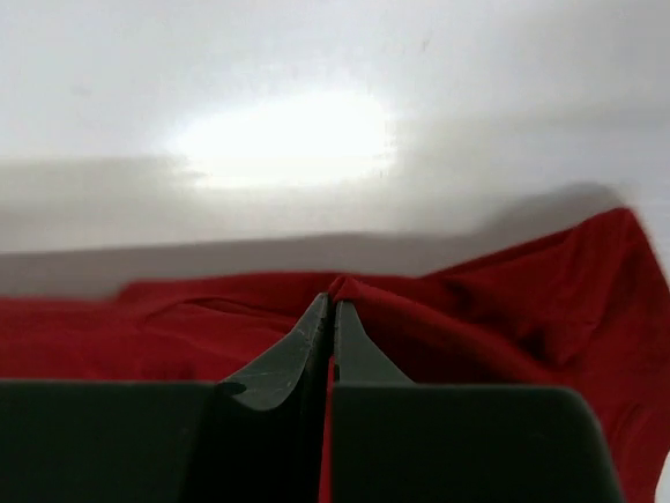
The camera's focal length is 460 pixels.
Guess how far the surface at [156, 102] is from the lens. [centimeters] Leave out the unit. 24.7
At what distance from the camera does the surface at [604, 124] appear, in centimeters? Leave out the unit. 20.2
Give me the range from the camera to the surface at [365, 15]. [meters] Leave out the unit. 0.211
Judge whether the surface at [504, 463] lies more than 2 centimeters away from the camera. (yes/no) Yes
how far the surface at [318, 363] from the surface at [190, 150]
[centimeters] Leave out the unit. 19.1
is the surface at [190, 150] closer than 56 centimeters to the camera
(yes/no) Yes
